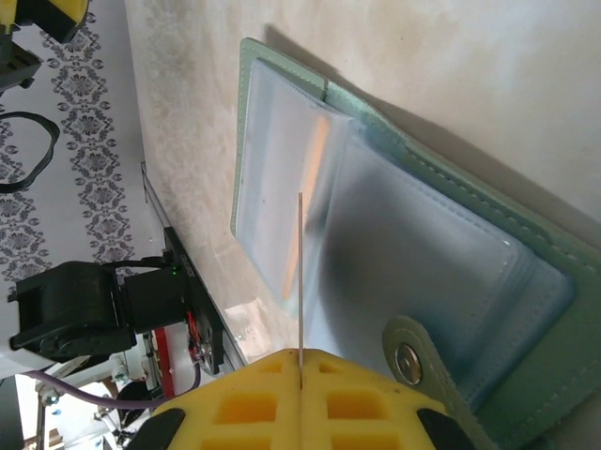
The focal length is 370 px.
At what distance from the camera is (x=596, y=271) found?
6.2 cm

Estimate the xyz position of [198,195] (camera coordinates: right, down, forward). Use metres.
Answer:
(-0.087, -0.029, 0.316)

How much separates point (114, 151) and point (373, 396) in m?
0.635

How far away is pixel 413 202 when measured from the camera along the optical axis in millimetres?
88

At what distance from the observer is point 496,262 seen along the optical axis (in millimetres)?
71

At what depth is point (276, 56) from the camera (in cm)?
13.7

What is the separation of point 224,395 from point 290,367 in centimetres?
1.6

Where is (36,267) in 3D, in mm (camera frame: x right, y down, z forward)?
(-449, 66, 620)

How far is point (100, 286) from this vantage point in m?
0.351

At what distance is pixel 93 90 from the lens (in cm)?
54.5

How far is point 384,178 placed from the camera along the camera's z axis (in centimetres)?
9.5

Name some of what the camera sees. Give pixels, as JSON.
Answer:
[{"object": "card", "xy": [300, 272]}]

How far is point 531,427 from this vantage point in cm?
7.6

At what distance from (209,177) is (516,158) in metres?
0.229

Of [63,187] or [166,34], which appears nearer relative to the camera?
[166,34]

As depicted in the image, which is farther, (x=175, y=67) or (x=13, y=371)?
(x=13, y=371)

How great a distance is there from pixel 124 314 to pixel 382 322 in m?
0.325

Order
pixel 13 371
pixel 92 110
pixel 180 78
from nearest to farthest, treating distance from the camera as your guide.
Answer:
pixel 180 78 → pixel 13 371 → pixel 92 110
